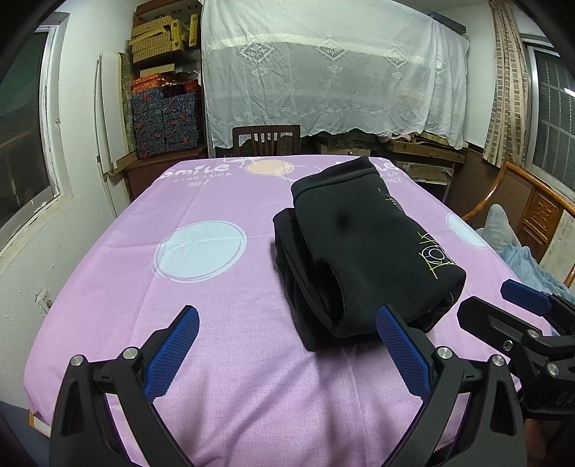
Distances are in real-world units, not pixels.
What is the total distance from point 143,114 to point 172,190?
3.857ft

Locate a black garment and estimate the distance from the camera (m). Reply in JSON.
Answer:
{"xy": [363, 248], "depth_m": 0.207}

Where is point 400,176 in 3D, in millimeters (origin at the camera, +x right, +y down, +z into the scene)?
(386, -235, 675)

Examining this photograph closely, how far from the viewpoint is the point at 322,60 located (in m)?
0.93

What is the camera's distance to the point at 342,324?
15.6 cm

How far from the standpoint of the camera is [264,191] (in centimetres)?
52.6

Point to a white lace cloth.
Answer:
[331,72]

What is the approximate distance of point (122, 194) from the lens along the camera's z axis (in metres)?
1.19

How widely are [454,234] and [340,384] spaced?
425mm

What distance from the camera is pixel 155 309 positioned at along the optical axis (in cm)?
23.2

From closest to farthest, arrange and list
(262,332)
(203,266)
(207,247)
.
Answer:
(262,332), (203,266), (207,247)

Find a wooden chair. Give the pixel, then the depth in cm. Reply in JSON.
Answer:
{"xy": [266, 138], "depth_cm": 102.6}

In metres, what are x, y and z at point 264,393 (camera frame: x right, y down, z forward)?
(-0.022, 0.132, 0.163)

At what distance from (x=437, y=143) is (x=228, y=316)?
1672 millimetres

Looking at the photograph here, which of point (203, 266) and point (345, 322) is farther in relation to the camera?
point (203, 266)

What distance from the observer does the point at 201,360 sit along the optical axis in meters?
0.18

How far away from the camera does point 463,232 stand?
1.331ft

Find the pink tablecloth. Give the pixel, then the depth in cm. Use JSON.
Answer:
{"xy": [223, 287], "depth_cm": 27.2}

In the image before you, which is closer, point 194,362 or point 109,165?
point 194,362

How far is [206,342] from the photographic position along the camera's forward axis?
0.20 metres

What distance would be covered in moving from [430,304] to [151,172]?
156.2 centimetres
